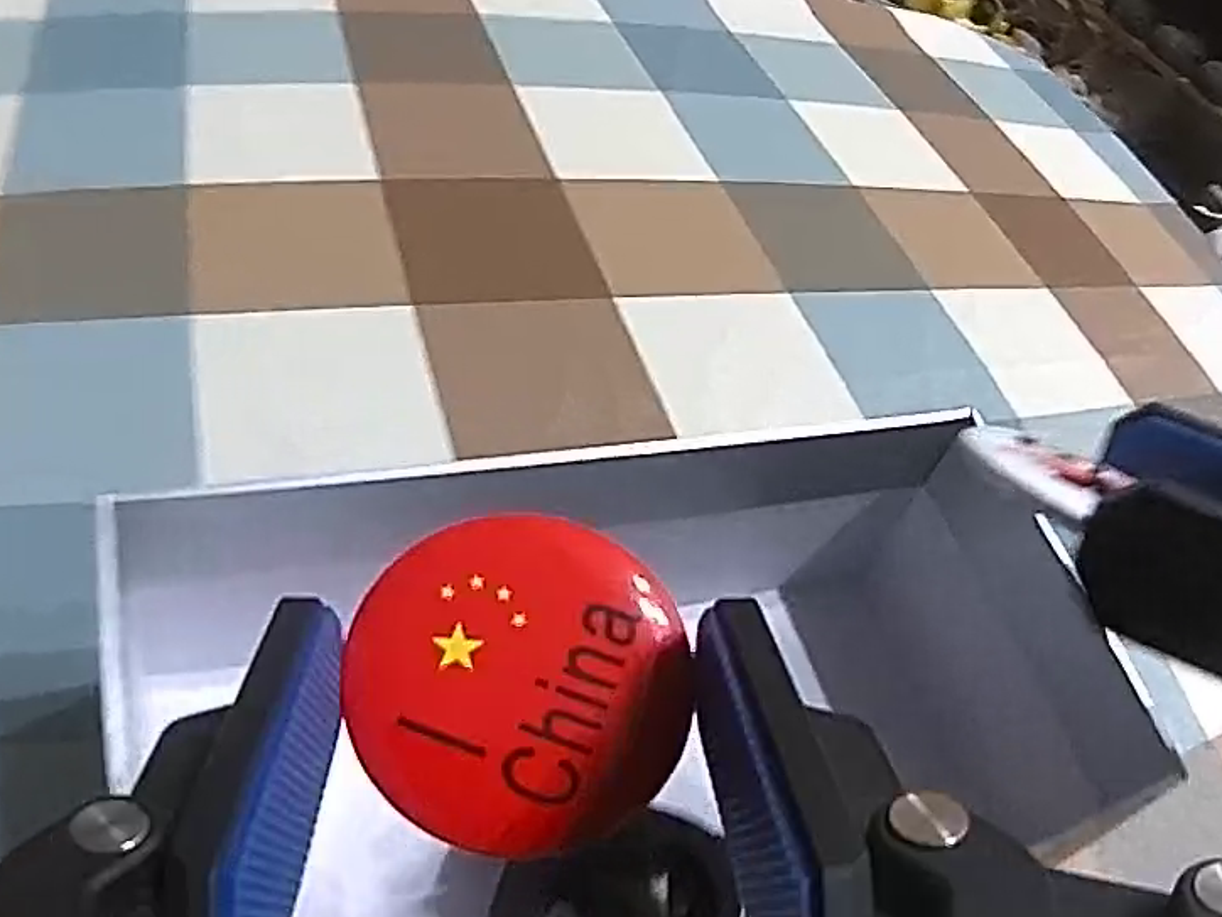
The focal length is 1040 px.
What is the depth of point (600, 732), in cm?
11.4
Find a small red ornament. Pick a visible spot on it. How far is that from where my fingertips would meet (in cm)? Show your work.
Where the fingertips would meet: pixel (516, 644), depth ≈ 13.1 cm
Small red ornament: pixel (519, 664), depth ≈ 11.7 cm
Forward = object depth - fingertip depth = 11.7 - 13.1 = -1.4 cm
Right of the fingertips ≈ 0.0 cm
Down from the fingertips ≈ -0.1 cm
Distance = √(forward² + right² + down²) = √((-1.4)² + 0.0² + (-0.1)²) = 1.4 cm
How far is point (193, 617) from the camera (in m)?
0.190
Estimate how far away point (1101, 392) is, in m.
0.342
